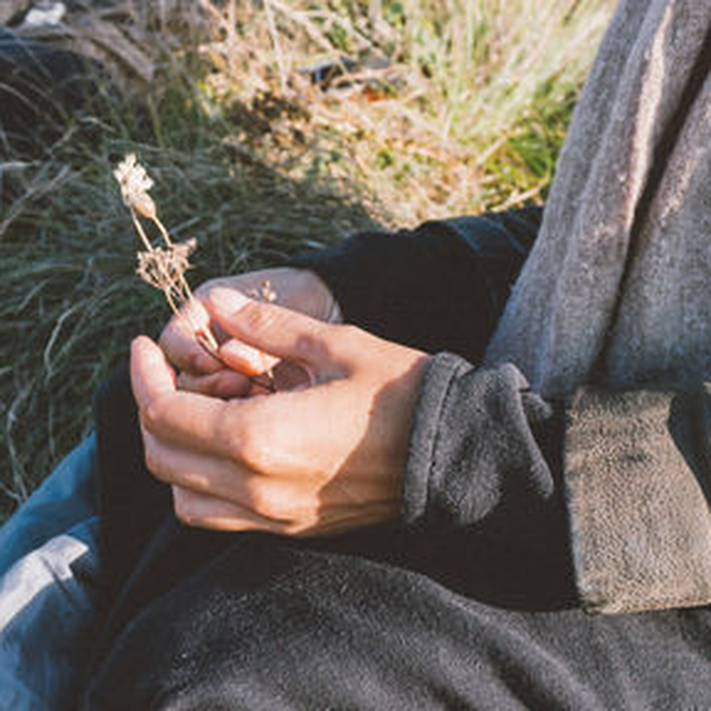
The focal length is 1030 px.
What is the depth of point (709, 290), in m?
0.479
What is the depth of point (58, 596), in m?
0.508
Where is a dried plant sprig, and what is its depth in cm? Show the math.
Pixel: (164, 255)
Edges: (124, 156), (216, 356)
Span in the image = sqrt((216 - 124)**2 + (356 - 156)**2) = 220 px
Real span ~ 9.0 cm
Distance from the camera = focal length * real span / span in the image = 1030 * 9.0 / 220 = 42.1 cm
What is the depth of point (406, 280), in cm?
57.3
